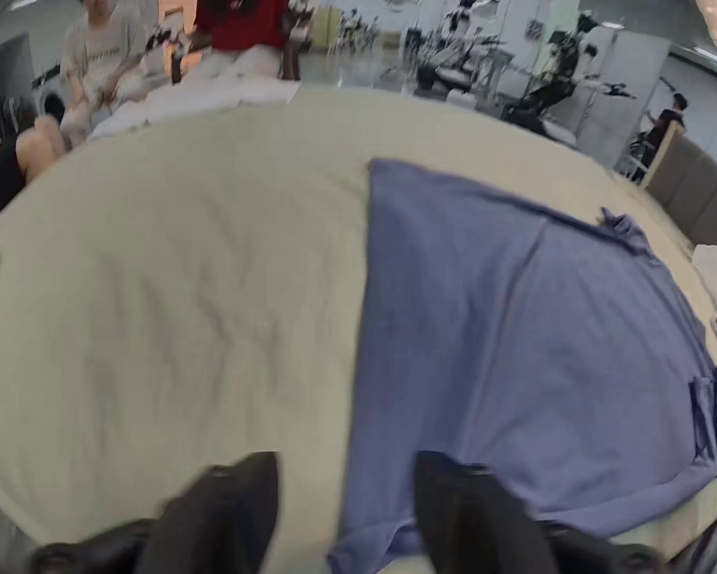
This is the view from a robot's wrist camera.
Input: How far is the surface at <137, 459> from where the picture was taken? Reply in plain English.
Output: The surface at <137, 459> sits about 13.4cm away.
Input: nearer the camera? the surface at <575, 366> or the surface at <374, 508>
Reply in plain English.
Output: That's the surface at <374, 508>.
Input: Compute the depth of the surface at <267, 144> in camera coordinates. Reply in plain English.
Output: Around 43.6cm.
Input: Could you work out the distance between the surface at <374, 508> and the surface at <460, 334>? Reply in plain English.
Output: My estimate is 14.7cm.
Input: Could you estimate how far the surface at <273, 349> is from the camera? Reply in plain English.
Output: That's 20.4cm.
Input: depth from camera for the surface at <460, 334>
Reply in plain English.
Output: 23.1cm.
